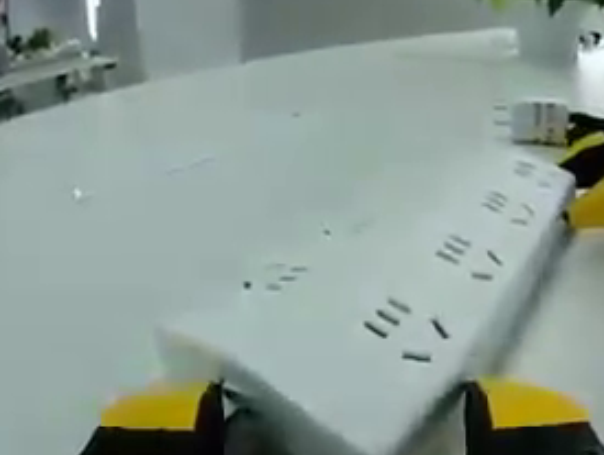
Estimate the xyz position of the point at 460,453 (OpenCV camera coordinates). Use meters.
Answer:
(0.044, 0.067, 0.118)

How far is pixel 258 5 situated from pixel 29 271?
3695mm

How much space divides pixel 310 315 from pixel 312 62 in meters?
0.844

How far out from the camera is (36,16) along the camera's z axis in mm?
4053

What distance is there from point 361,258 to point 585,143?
17.9 cm

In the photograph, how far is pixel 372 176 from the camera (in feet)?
1.041

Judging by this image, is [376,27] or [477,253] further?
[376,27]

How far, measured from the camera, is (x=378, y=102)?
521mm

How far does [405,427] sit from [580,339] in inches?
3.86

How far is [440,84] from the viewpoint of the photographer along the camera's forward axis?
59.5 centimetres

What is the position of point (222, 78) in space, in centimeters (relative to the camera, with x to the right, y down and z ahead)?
(-14.7, -26.8, 80.7)

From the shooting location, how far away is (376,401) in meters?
0.100

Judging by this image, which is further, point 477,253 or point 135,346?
point 135,346

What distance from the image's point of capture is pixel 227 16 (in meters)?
2.848

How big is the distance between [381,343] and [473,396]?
28mm

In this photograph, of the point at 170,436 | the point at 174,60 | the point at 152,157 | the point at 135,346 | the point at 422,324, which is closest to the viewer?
the point at 170,436

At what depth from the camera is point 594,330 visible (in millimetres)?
151

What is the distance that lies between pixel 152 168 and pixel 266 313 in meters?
0.289

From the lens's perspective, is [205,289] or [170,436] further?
[205,289]

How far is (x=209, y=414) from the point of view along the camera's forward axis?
0.094 metres

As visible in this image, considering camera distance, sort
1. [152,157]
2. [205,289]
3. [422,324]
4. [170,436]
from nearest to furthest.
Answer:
[170,436], [422,324], [205,289], [152,157]

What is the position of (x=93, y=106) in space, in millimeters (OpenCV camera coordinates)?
(-361, -197, 723)

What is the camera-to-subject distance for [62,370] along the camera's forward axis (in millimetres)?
164
